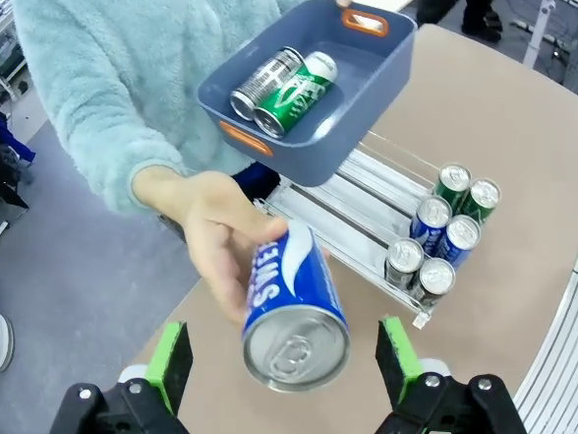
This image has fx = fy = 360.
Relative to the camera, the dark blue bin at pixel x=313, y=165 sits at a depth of 15.4in.
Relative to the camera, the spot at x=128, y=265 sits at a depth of 68.2in.
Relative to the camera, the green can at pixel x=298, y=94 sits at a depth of 17.2in.
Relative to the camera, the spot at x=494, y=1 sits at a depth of 87.4in.
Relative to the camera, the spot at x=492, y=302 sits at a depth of 21.3in.
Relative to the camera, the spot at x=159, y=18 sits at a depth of 16.7in.
